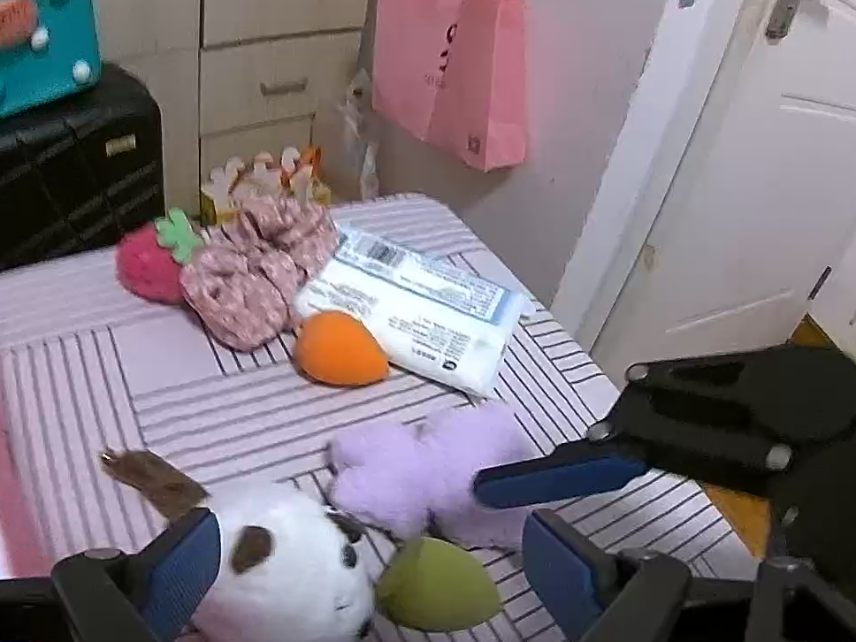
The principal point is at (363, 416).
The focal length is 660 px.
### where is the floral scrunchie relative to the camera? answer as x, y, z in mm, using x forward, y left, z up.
(388, 62, 57)

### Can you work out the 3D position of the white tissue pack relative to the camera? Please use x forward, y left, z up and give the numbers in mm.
(405, -34, 36)

